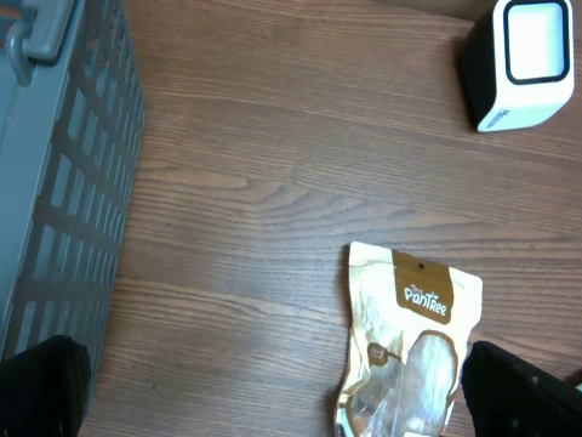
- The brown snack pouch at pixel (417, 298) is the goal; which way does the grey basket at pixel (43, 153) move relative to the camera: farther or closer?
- Farther
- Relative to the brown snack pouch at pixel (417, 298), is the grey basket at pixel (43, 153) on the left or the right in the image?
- Left
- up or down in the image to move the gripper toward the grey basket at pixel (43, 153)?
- Up
